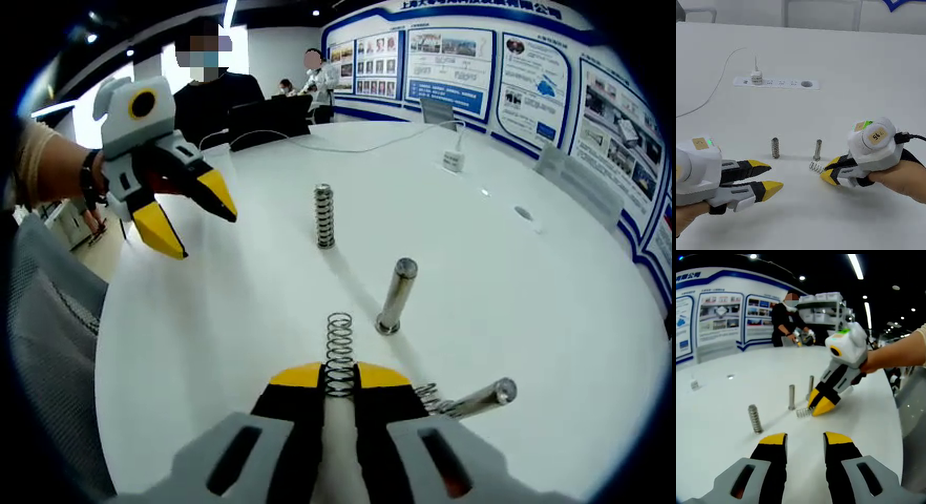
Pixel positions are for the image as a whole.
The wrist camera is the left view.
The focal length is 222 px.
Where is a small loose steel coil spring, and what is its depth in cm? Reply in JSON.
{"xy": [339, 341], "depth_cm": 13.3}
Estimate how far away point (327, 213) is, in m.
0.174
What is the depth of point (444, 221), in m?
0.235
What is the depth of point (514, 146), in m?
1.283
